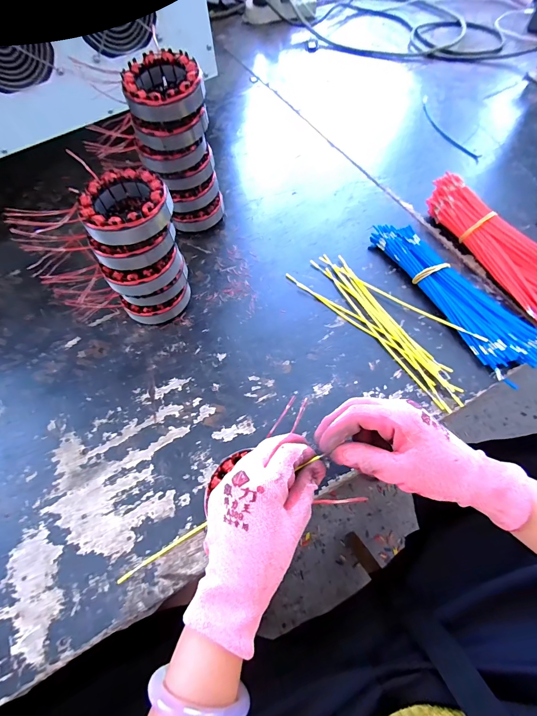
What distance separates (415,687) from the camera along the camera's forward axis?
12.20 inches

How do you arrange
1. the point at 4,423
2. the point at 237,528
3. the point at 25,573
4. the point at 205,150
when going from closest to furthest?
the point at 237,528, the point at 25,573, the point at 4,423, the point at 205,150

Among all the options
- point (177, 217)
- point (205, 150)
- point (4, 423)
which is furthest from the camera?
point (177, 217)

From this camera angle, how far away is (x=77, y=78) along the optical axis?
49.9 cm

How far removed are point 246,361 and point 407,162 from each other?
0.442 meters

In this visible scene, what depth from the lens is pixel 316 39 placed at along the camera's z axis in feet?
2.437

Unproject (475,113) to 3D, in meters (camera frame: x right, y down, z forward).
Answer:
(0.382, -0.451, 0.600)

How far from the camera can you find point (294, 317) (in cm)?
42.3

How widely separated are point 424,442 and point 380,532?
0.656 m

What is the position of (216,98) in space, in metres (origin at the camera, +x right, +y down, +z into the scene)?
(-0.106, -0.529, 0.663)

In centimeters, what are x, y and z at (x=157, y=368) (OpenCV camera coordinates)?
(-13.7, 1.3, 40.2)

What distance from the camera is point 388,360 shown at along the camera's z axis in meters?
0.386

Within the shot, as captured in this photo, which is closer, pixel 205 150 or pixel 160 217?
pixel 160 217

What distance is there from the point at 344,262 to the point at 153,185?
0.258 m

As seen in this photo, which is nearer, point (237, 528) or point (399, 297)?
point (237, 528)

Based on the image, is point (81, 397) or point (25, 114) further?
point (25, 114)

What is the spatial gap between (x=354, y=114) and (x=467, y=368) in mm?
517

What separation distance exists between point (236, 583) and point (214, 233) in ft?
1.476

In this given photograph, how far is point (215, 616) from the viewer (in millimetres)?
218

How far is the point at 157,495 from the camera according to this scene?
0.332 metres

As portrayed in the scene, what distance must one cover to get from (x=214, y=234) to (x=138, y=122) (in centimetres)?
16.5

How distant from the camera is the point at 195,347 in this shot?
412mm

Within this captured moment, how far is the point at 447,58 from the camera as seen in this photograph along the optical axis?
679 millimetres
